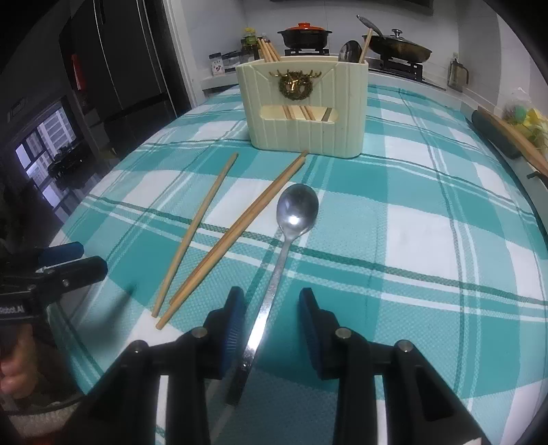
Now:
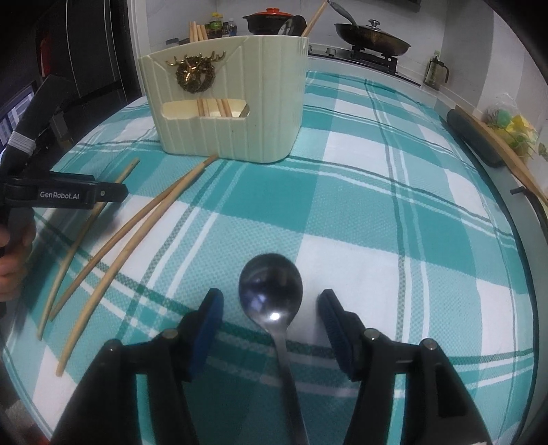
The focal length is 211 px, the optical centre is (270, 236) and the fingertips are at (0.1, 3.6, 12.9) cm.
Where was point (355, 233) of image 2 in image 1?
[419, 204]
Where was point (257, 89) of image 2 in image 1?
[345, 101]
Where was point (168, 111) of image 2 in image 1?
[265, 113]
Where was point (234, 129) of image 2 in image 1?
[325, 131]
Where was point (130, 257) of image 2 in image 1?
[257, 219]
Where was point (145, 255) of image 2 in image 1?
[272, 218]
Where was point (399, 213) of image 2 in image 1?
[445, 193]
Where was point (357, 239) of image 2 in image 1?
[421, 208]
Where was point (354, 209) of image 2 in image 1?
[415, 189]
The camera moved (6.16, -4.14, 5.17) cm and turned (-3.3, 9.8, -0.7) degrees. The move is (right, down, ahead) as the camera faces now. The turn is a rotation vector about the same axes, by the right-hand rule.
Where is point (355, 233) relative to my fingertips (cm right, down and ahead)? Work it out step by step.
In image 1: (419, 204)
Lens distortion: too large to triangulate
Depth ≈ 15.2 cm
Right of the camera ≈ 6.5 cm
Down from the camera ≈ -0.2 cm
Offset = (right, down, depth) − fingertips = (6.5, -0.2, 15.2) − (0.1, 3.6, 12.9) = (6.4, -3.8, 2.3) cm
Between the fingers? no
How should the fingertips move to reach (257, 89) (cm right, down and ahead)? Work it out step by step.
In image 1: (345, 101)
Lens distortion: too large to triangulate
Depth ≈ 13.6 cm
Right of the camera ≈ -1.0 cm
Down from the camera ≈ -11.6 cm
Offset = (right, down, depth) − fingertips = (-1.0, -11.6, 13.6) − (0.1, 3.6, 12.9) = (-1.1, -15.2, 0.7) cm
Between the fingers? no
